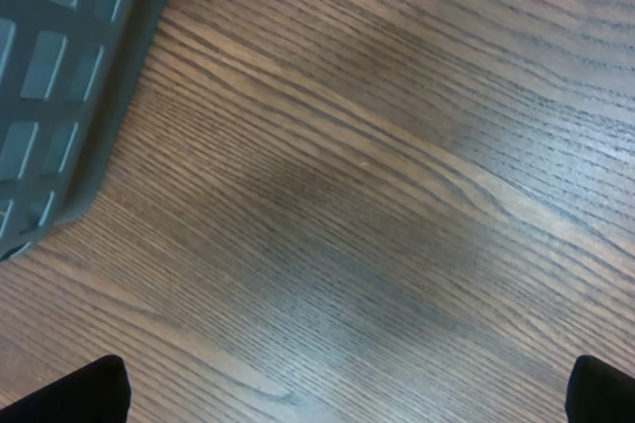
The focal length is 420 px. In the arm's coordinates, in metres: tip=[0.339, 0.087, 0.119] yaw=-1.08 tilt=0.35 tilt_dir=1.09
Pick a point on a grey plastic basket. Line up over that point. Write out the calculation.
Grey plastic basket: at (1, 126)
Where the gripper would land: (389, 256)
Error right in the image ≈ -0.137 m
Error up in the image ≈ 0.061 m
Image right, in the arm's axes = (cos(yaw), sin(yaw)) = (cos(-1.08), sin(-1.08)) = (0.471, -0.882)
Image up, in the arm's axes = (-sin(yaw), cos(yaw)) = (0.882, 0.471)
Move = error right × image right + error up × image up = -0.137 × (0.471, -0.882) + 0.061 × (0.882, 0.471) = (-0.011, 0.150) m
New position = tip + move = (0.339, 0.087) + (-0.011, 0.150) = (0.328, 0.237) m
Length of the move = √((-0.011)² + 0.150²) = 0.150 m
Lined up before the move (within 0.02 m)? 0.150 ≥ 0.02, so no
